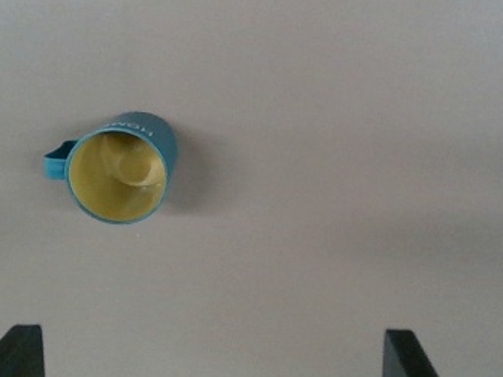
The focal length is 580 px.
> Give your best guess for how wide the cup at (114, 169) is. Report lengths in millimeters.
I'd put it at 102 millimeters.
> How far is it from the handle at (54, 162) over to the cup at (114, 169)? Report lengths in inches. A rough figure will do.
approx 4 inches
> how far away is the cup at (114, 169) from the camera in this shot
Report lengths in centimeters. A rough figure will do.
It's about 56 centimeters away.
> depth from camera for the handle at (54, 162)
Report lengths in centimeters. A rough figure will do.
The camera is 48 centimeters from the handle at (54, 162).
